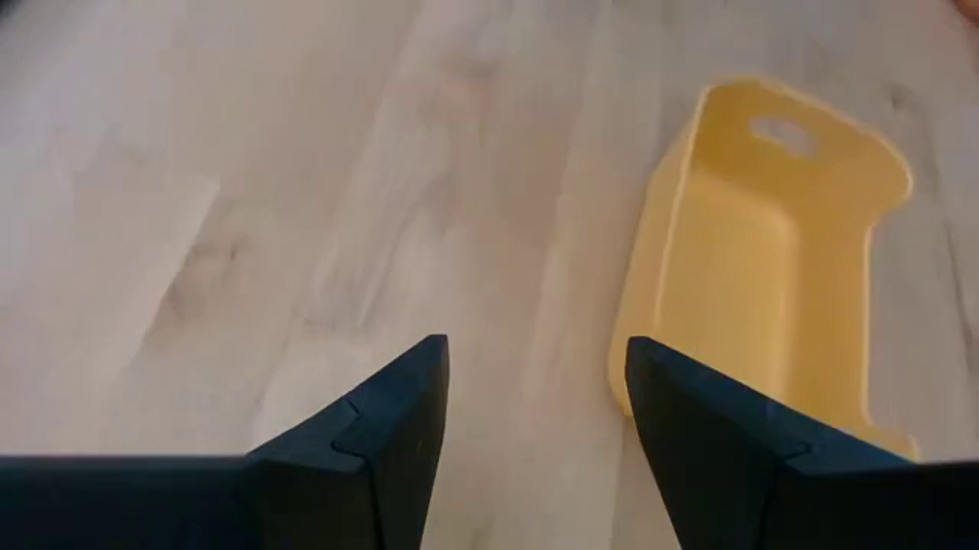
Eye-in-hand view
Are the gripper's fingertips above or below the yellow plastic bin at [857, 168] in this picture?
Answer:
Below
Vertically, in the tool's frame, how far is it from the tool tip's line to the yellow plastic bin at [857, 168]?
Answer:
Up 27 millimetres
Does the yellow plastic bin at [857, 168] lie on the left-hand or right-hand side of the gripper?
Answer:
Right
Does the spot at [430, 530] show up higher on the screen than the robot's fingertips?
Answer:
No
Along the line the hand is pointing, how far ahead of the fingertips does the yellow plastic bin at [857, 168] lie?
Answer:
About 131 millimetres
